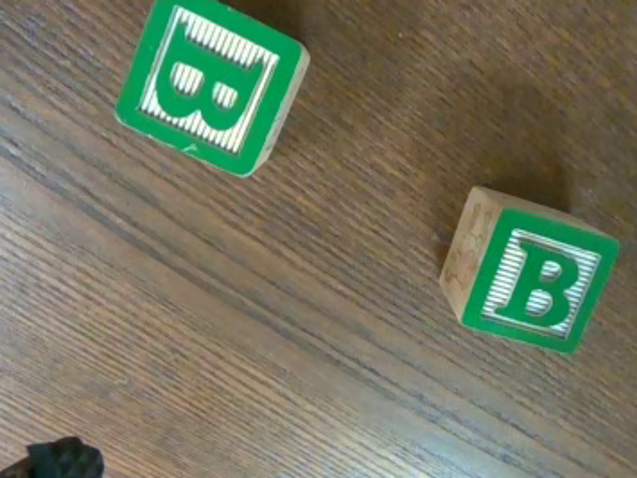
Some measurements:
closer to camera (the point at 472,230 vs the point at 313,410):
The point at 472,230
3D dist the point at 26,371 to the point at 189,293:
2 inches
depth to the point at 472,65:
6 inches
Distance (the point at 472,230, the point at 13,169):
5 inches
